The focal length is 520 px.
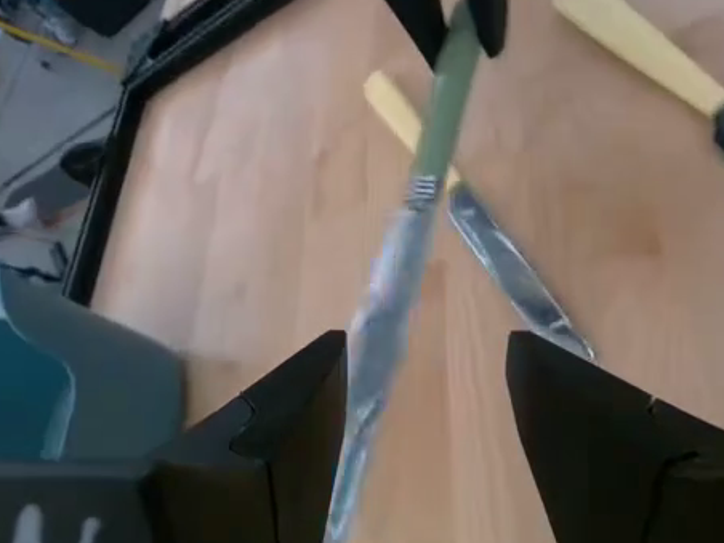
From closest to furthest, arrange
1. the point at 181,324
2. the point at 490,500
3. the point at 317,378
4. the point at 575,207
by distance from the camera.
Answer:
the point at 317,378 → the point at 490,500 → the point at 575,207 → the point at 181,324

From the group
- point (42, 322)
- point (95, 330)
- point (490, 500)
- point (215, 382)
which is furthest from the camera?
point (215, 382)

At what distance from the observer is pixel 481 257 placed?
0.231 m

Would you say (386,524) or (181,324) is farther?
(181,324)

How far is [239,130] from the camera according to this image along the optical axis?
41.8 cm

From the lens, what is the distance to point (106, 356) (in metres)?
0.283

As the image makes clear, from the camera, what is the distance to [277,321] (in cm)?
30.3

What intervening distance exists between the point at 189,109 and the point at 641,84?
0.404 m

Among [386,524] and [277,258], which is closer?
[386,524]

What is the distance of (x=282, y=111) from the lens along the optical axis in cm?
39.0

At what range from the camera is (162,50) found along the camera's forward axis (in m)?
0.561

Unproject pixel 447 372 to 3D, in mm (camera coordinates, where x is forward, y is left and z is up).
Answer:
(221, -37, -43)

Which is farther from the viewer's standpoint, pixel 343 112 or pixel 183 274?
pixel 183 274

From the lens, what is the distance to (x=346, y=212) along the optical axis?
0.301 meters

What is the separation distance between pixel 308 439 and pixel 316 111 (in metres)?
0.321

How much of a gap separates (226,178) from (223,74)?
135 mm

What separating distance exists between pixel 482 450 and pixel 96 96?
3530mm

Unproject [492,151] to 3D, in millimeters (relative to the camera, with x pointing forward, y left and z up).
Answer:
(251, -64, 59)

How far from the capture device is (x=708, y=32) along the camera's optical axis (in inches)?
8.01

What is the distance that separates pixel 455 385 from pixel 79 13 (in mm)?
3960

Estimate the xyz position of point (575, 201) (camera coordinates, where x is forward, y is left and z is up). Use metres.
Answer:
(0.213, -0.090, 0.030)

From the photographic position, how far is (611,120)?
8.54 inches
